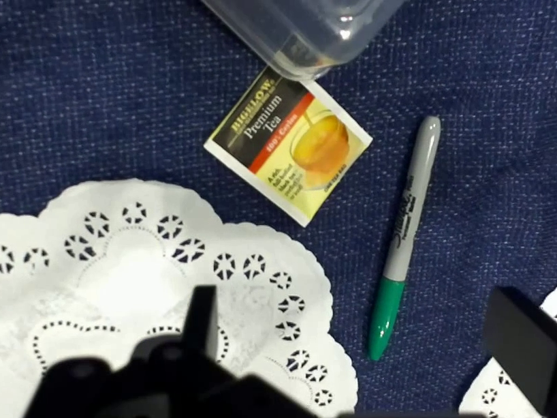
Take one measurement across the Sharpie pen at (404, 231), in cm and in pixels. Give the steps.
Real size ≈ 13.2 cm
Opposite edges: (372, 360), (434, 116)
Apparent size = sqrt((434 - 372)^2 + (360 - 116)^2) = 252 px
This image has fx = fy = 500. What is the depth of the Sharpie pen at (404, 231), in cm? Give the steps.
Distance = focal length * real size / apparent size = 500 * 13.2 / 252 = 26.2 cm
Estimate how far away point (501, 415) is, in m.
0.315
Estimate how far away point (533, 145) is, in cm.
25.9
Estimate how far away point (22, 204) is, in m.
0.225
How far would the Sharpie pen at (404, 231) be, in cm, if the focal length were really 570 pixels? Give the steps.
Distance = focal length * real size / apparent size = 570 * 13.2 / 252 = 29.9 cm
